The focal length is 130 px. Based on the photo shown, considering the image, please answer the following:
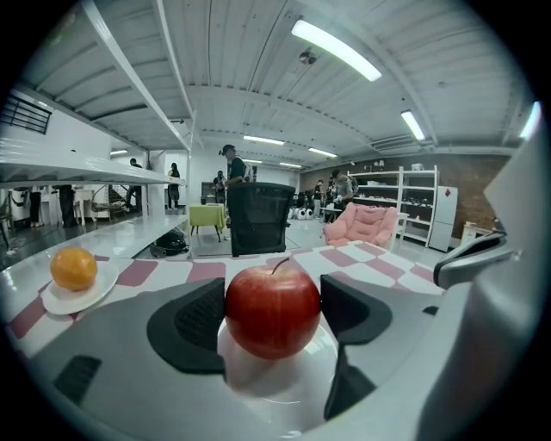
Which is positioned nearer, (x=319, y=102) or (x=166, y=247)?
(x=166, y=247)

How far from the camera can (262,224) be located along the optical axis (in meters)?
1.050

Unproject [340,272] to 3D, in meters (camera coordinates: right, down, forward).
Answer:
(0.128, 0.107, 0.224)

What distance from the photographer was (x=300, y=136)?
3.814 meters

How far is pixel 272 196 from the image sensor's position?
964 millimetres

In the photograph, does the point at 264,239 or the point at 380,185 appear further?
the point at 380,185

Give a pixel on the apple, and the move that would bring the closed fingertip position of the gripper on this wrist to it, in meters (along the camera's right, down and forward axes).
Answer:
(273,309), offset (-0.009, -0.001, -0.045)

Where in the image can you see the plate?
(288, 381)

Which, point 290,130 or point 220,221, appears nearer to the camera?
point 220,221

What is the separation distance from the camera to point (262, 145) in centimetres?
440.2

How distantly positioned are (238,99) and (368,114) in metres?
2.802

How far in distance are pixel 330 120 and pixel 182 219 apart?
3593 mm

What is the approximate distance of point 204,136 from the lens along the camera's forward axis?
11.029 feet

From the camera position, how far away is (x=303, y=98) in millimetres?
2025

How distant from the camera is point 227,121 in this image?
9.589ft

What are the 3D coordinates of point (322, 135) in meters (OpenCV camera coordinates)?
(1.502, -2.550, 3.539)

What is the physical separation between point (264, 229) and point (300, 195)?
420.9 centimetres

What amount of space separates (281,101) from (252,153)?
8.844ft

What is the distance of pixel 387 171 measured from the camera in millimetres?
3130
